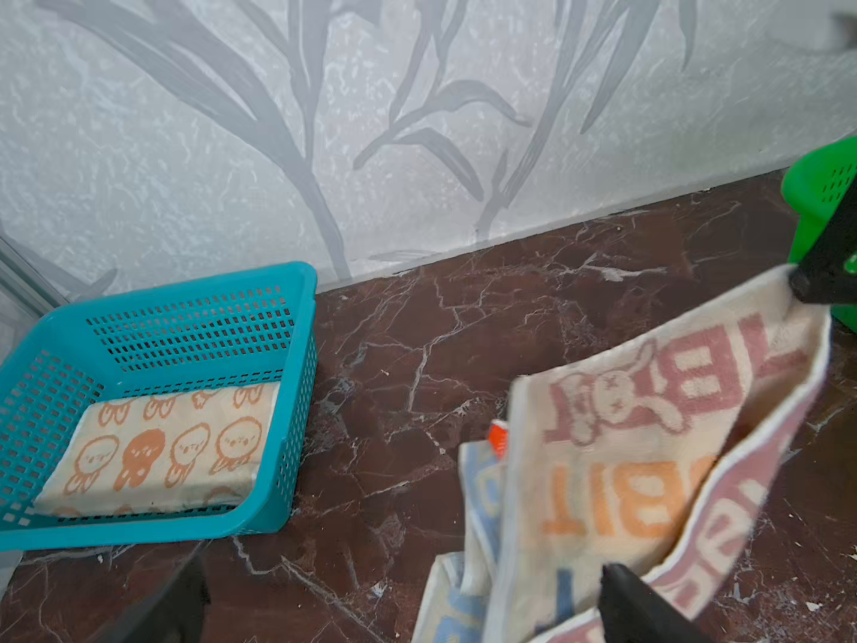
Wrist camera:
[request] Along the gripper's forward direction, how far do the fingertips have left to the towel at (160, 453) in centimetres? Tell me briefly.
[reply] 28.3 cm along the approach axis.
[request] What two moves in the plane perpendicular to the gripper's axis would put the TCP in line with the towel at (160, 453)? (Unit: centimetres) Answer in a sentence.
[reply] It's 25.1 cm left and 18.9 cm down in the gripper's frame.
